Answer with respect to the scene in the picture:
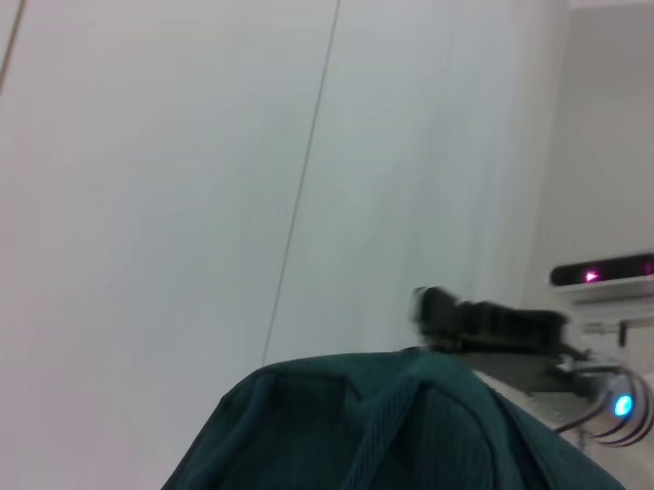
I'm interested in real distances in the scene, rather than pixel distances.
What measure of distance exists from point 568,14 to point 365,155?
41.73 inches

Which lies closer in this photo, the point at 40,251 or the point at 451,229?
the point at 40,251

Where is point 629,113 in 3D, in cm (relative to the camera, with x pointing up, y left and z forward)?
(33.2, -76.3, 155.2)

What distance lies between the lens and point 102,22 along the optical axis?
1.645 feet

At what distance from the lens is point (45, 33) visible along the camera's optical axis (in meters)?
0.46

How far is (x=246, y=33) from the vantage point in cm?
64.4

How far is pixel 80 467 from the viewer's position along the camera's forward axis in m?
0.53

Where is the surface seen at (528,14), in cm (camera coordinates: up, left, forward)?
(51.1, -45.5, 137.4)

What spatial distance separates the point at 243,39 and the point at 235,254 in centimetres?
22.4

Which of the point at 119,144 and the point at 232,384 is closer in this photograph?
the point at 119,144

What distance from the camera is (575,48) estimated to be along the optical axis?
1.64 metres

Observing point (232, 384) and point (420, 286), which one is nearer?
point (232, 384)

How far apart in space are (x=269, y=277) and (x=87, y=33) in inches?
13.02

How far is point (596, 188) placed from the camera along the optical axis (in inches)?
61.41

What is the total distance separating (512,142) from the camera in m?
1.39

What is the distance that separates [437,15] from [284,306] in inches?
22.25

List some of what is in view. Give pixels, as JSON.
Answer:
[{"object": "bag", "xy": [409, 429]}]

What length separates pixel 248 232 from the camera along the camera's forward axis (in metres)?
0.68
